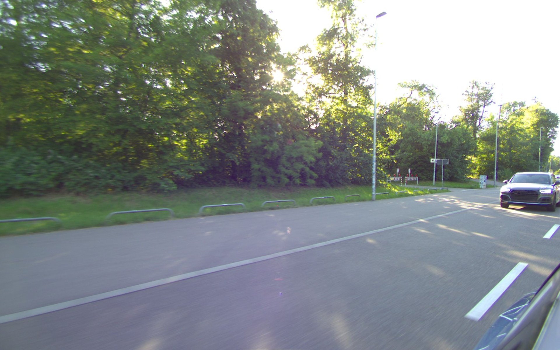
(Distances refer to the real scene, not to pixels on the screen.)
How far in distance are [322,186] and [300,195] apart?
4.51 metres

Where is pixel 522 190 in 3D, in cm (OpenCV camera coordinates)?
(1075, 78, 1266)

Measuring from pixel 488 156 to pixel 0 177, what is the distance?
6720 cm

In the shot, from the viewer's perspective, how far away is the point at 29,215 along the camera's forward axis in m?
8.71

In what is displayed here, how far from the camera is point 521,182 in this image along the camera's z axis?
13084 mm

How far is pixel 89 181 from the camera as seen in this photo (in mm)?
11927

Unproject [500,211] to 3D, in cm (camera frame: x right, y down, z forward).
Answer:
(891, 152, 1149)

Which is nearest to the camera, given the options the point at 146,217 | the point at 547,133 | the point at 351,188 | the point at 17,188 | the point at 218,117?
the point at 146,217

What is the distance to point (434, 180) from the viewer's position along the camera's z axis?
1430 inches

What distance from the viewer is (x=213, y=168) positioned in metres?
17.8

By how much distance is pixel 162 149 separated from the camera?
13325 millimetres

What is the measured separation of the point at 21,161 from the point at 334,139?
18.3 m

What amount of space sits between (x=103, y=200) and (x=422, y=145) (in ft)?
122

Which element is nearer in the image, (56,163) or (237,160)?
(56,163)

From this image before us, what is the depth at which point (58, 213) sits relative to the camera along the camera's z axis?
30.2ft

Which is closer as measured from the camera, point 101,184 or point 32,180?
point 32,180

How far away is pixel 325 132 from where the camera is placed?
22.9 meters

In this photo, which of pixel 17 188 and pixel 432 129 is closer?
pixel 17 188

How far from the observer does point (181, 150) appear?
13.9m

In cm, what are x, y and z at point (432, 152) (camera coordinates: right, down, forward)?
(1928, -223, 3581)

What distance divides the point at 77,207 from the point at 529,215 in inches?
635

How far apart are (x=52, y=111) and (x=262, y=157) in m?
9.78

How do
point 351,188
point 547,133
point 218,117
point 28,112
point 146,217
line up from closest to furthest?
point 146,217 → point 28,112 → point 218,117 → point 351,188 → point 547,133
